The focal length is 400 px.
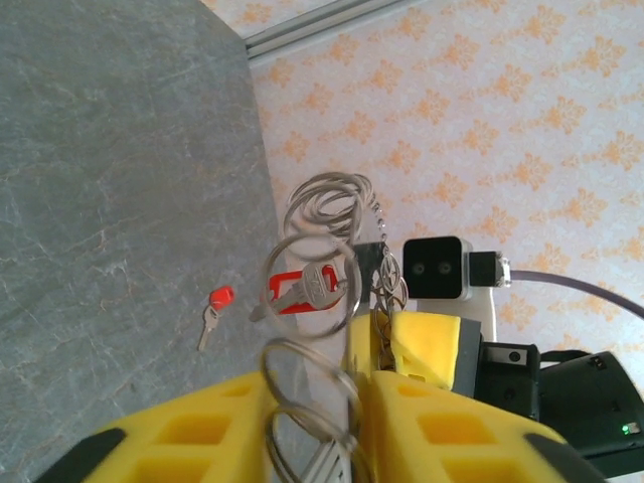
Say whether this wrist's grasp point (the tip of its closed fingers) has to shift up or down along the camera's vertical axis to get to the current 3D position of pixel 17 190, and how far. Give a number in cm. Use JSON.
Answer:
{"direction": "up", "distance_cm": 7.0}

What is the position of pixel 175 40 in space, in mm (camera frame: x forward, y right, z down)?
(486, -175, -250)

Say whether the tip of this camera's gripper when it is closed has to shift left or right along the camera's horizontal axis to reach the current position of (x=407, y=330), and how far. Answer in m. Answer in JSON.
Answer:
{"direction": "right", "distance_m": 0.038}

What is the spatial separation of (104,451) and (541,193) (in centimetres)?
67.6

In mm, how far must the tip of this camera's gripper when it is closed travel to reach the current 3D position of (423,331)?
92

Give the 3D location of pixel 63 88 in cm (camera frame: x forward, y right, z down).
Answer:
(32.1, -20.7, -12.6)

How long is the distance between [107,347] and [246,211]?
0.296 m

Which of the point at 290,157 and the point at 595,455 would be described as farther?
the point at 290,157

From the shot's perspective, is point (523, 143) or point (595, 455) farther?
point (523, 143)

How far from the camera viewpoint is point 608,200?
0.580 m

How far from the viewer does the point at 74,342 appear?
0.289 m

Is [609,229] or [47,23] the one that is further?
[609,229]

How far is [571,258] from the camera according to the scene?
1.962ft

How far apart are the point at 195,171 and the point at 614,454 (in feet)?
1.489

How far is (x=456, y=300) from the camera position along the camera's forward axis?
251 millimetres

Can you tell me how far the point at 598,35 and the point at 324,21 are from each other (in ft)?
1.385

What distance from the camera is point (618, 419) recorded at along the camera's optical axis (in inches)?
8.98

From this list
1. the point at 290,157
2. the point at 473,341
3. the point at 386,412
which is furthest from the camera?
the point at 290,157

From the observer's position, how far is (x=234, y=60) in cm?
63.3

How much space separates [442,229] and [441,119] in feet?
0.600

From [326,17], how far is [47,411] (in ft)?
2.238

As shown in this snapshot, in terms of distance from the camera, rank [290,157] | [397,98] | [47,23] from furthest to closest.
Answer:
[290,157] > [397,98] > [47,23]

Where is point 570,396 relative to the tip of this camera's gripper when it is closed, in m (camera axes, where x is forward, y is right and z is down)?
(0.149, 0.155, 0.061)

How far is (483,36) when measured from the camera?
626 mm

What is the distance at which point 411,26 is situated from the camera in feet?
2.168

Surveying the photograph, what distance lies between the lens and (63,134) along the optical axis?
12.31 inches

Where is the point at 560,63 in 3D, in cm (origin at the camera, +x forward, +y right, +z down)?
(59.3, 36.9, -27.0)
